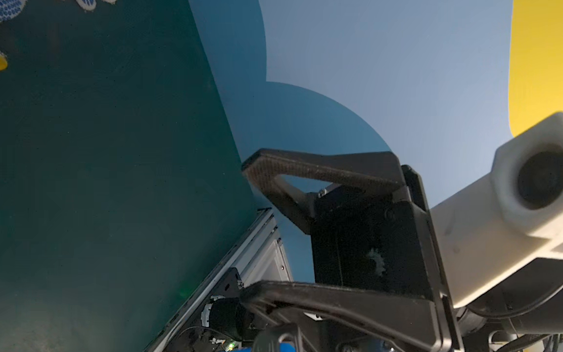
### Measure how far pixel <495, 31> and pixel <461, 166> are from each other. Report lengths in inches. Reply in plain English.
A straight line from pixel <495, 31> to pixel <461, 166> would be 8.2 inches long.

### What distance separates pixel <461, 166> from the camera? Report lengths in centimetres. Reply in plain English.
Pixel <461, 166> has a depth from the camera of 62.0 centimetres.

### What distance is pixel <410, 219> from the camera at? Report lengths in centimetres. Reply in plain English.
From the lens, pixel <410, 219> is about 15.9 centimetres away.

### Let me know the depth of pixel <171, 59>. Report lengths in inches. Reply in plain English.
The estimated depth of pixel <171, 59> from the camera is 22.2 inches.

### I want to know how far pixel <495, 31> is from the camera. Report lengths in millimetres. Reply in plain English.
From the lens, pixel <495, 31> is about 542 millimetres away.

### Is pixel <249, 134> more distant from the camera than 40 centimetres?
yep

